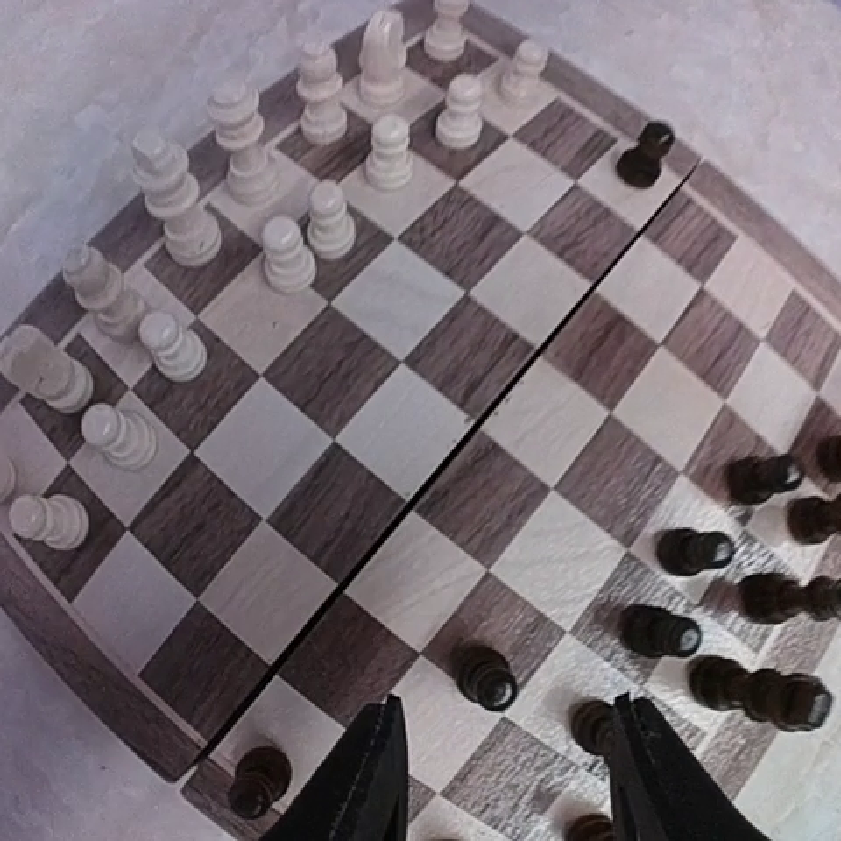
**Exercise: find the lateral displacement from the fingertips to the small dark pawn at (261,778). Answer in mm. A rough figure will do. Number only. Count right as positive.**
-62

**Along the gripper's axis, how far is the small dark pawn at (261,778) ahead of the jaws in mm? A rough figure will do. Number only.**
17

